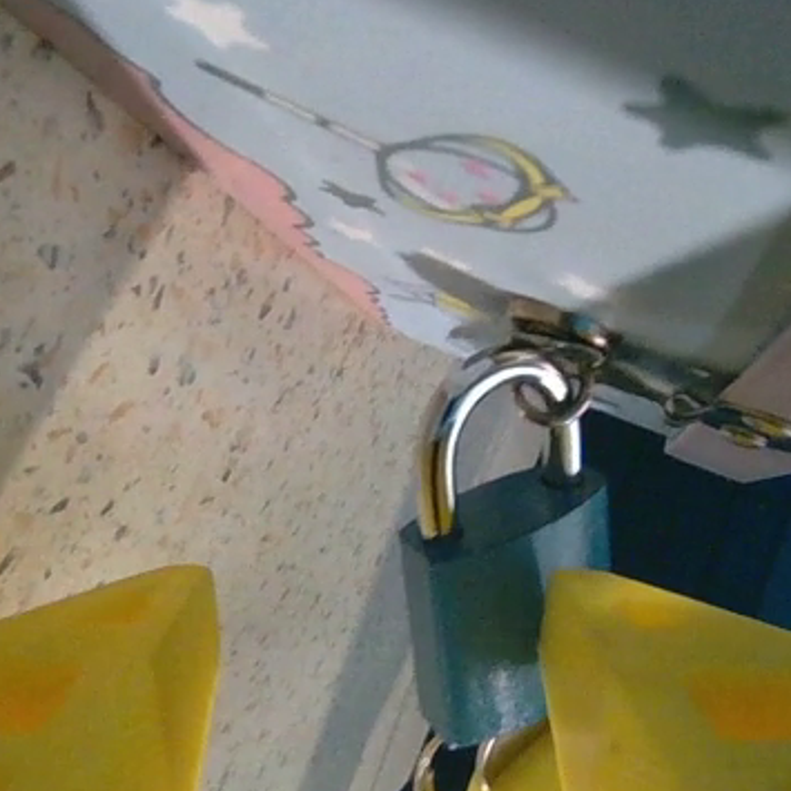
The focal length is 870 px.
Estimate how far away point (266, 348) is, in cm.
13.1
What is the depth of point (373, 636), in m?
0.281
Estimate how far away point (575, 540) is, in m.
0.095
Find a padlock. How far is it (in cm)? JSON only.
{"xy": [484, 551], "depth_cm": 9.0}
